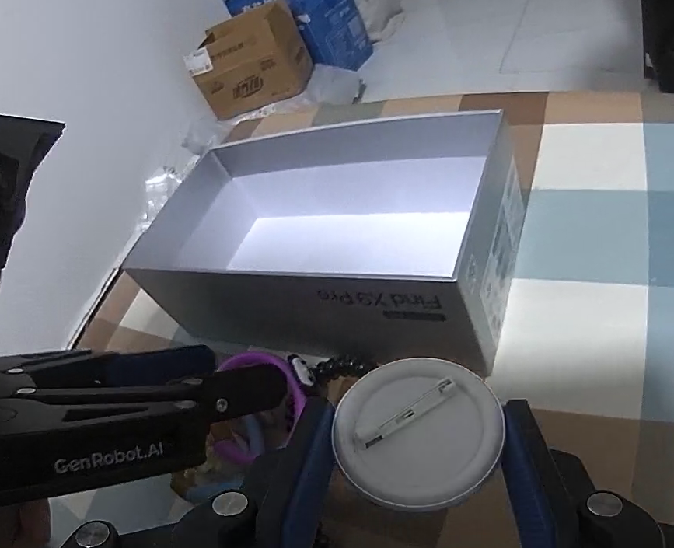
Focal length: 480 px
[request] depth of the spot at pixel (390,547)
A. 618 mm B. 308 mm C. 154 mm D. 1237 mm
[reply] C. 154 mm
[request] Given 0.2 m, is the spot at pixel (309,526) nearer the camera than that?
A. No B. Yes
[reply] B. Yes
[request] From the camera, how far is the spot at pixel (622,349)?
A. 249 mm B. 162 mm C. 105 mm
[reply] B. 162 mm
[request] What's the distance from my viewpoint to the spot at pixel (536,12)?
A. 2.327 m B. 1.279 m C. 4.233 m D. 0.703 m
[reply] B. 1.279 m
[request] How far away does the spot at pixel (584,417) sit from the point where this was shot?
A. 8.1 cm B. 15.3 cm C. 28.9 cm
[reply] B. 15.3 cm
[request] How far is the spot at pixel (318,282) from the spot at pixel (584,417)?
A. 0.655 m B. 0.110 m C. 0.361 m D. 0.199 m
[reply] B. 0.110 m
